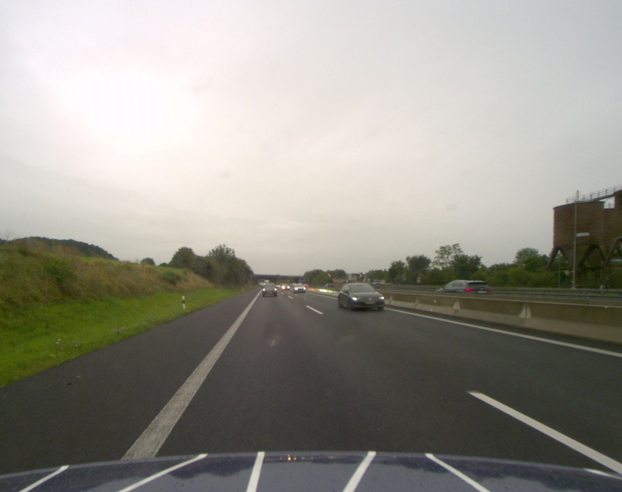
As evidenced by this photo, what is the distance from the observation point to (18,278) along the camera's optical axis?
37.1ft

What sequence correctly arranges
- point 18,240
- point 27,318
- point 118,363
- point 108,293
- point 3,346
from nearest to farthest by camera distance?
point 118,363 < point 3,346 < point 27,318 < point 18,240 < point 108,293

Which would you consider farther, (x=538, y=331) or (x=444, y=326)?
(x=444, y=326)

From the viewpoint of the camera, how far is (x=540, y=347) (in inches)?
330

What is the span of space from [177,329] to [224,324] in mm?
1987

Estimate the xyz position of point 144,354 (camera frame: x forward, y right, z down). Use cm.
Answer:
(707, -400, 258)

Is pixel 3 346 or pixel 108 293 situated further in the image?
pixel 108 293

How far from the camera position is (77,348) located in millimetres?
7471

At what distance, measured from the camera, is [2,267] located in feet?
36.9

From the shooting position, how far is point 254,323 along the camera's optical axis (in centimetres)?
1349

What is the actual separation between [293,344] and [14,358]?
22.6 ft

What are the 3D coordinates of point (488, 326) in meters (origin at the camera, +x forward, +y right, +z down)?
(11.69, 5.75, 2.75)

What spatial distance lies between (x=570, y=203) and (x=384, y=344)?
71085 millimetres

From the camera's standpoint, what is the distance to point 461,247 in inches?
3368

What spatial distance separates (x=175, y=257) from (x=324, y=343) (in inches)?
1859

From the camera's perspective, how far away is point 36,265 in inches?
523

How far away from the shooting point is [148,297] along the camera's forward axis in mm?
21633

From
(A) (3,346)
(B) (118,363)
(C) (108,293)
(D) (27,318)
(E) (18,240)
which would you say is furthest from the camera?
(C) (108,293)

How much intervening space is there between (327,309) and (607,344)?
12257mm

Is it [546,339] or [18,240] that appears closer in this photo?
[546,339]

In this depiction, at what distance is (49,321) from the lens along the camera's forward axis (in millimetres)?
10301

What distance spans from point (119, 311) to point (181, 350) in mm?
10031

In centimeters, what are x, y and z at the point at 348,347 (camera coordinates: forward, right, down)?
(825, 88, 257)
